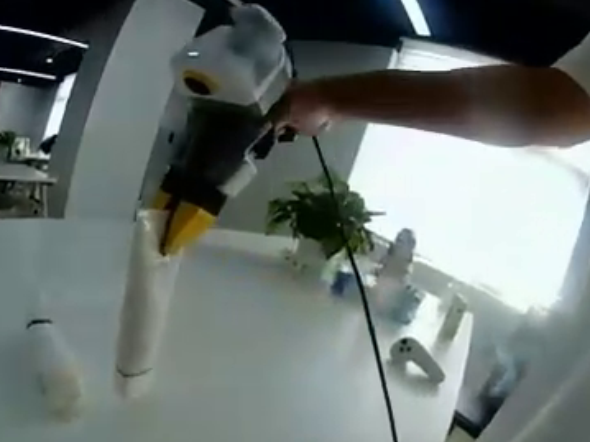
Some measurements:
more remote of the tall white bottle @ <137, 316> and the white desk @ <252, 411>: The white desk
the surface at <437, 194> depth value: 2.4 m
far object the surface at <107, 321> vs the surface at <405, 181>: The surface at <405, 181>
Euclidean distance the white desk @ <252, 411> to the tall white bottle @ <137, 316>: 0.2 m
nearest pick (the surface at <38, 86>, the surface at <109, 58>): The surface at <109, 58>
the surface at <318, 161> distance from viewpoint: 2.8 m
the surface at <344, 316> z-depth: 0.9 m
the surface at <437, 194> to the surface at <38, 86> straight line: 6.4 m
